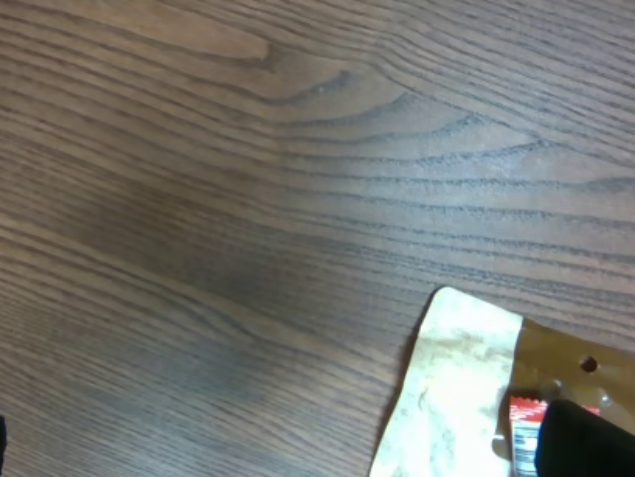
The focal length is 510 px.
**What is the distance between the camera and pixel (x=16, y=396)? Use centimeters. No need to be exact.**
About 25 centimeters from the camera.

**What's the depth to pixel (x=149, y=80)? Use centimeters. No need to be exact.**
About 24 centimeters from the camera.

**How far off is pixel (x=353, y=137) from pixel (x=244, y=103)? Use centimeters. No need to be exact.**
Close to 5 centimeters.

**Estimate the distance between the camera and pixel (x=567, y=173). Use centimeters. No need to be exact.**
Close to 24 centimeters.

**Less than 34 centimeters from the camera: is that where pixel (x=244, y=103) is? Write 1 for yes and 0 for no.**
1

**Pixel (x=216, y=446): more than 60 centimeters from the lens or not? Write 1 for yes and 0 for no.**
0

**Tell me the distance between the camera and pixel (x=353, y=137). Use centimeters. No need to be exact.**
Pixel (x=353, y=137) sits about 24 centimeters away.

